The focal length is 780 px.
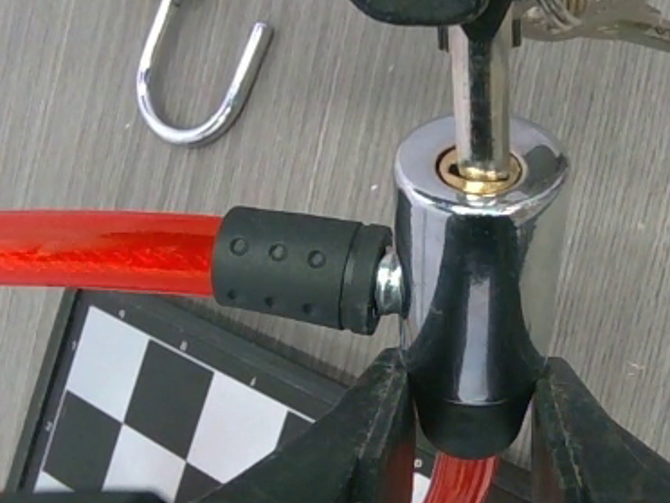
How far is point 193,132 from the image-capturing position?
0.334m

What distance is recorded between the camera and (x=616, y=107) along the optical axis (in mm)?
240

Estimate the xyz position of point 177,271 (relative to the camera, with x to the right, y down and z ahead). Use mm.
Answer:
(-24, 3, 130)

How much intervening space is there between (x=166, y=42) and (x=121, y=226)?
0.242m

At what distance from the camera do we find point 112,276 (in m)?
0.134

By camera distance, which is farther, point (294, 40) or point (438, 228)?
point (294, 40)

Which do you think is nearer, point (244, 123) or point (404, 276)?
point (404, 276)

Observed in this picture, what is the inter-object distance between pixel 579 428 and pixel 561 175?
0.034 meters

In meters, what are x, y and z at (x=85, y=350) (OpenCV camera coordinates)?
(-0.098, 0.040, 0.335)

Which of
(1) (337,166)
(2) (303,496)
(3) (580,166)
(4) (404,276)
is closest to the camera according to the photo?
(2) (303,496)

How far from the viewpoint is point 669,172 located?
228 mm

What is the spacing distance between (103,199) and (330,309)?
0.270m

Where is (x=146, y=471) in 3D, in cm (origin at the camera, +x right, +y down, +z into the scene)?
(-6.9, 8.3, 30.9)

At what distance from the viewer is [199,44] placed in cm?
34.7

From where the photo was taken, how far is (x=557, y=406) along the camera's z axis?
0.108 metres

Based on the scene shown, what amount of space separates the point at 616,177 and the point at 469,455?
0.138 meters

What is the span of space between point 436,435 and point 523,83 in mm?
163

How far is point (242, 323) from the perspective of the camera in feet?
1.039

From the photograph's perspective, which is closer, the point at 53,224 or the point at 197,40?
the point at 53,224

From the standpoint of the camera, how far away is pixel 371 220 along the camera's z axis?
0.288 meters

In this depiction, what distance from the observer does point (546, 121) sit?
25.3cm

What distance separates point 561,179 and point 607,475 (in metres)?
0.039

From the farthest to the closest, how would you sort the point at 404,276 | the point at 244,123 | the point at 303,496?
the point at 244,123 > the point at 404,276 > the point at 303,496
